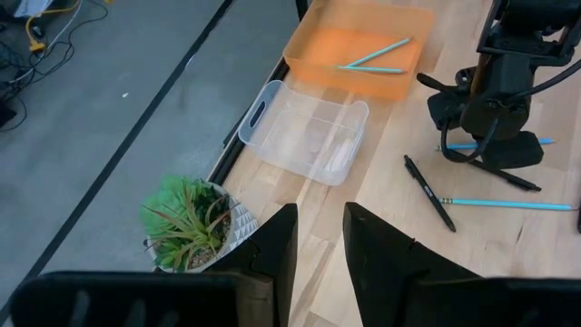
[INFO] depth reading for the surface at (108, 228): 154 centimeters.
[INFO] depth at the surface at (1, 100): 212 centimeters.
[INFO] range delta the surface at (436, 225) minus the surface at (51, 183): -131 centimeters.
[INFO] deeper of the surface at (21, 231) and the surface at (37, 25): The surface at (37, 25).
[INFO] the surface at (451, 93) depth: 42 centimeters.
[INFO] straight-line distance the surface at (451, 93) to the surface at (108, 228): 171 centimeters.
